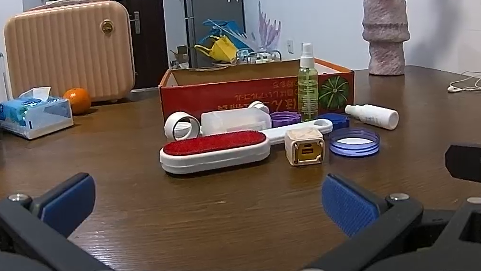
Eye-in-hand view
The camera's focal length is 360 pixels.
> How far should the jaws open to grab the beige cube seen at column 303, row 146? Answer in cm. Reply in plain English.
To fit around the beige cube seen at column 303, row 146, the fingers should spread 4.7 cm.
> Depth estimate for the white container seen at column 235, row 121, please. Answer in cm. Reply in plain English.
The z-distance from the camera to the white container seen at column 235, row 121 is 47.0 cm.
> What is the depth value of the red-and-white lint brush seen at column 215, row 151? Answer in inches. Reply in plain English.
The red-and-white lint brush seen at column 215, row 151 is at a depth of 15.7 in.
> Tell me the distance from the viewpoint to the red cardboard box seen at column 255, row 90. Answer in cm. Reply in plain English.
The red cardboard box seen at column 255, row 90 has a depth from the camera of 57.5 cm.
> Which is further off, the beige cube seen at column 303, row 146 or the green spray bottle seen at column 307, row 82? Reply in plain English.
From the camera's viewpoint, the farther of the beige cube seen at column 303, row 146 and the green spray bottle seen at column 307, row 82 is the green spray bottle.
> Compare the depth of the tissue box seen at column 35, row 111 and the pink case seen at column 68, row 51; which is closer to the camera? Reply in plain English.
Looking at the tissue box seen at column 35, row 111 and the pink case seen at column 68, row 51, the camera sits closer to the tissue box.
